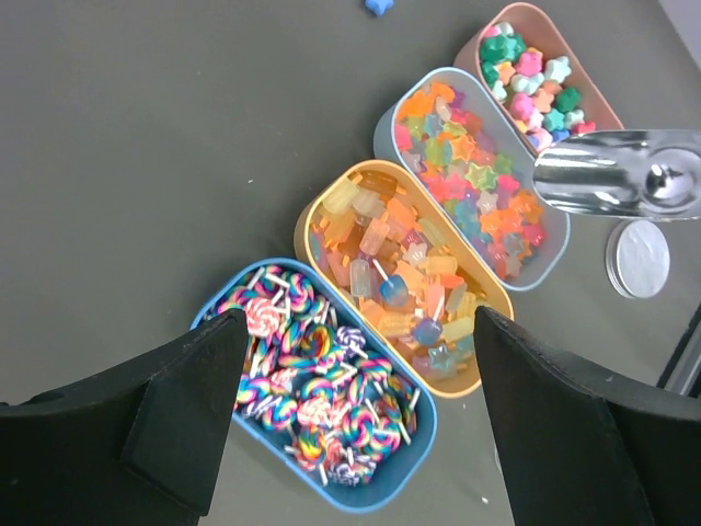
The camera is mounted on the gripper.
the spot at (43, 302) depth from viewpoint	266 mm
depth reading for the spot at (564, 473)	82 mm
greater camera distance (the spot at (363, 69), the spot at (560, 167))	the spot at (363, 69)
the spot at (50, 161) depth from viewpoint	270 mm
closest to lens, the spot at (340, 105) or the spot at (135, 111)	the spot at (135, 111)
